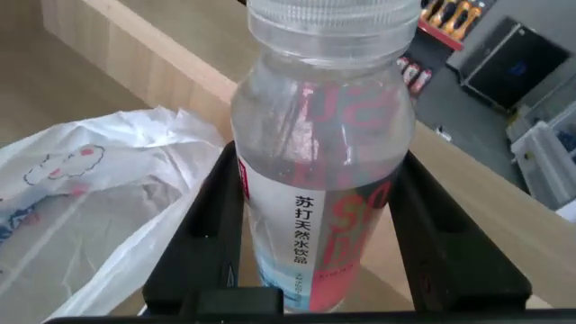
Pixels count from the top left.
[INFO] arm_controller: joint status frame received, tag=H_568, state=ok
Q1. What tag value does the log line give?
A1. The tag value is H_568.

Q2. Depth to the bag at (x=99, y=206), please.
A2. roughly 0.41 m

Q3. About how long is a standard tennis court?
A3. A standard tennis court is about 23.8 metres long.

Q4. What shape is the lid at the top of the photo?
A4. Round, with ridged sides

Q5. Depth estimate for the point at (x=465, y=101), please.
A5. roughly 4.17 m

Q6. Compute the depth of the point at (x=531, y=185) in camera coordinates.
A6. roughly 2.90 m

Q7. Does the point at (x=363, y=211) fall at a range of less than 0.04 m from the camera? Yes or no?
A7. no

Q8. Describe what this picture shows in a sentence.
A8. A black gripper holds a labelled drink bottle above a wooden surface, with a white plastic bag on the left and a grey floor in the background.

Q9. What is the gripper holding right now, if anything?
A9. It is holding a clear plastic bottle with a label that has Chinese writing on it.

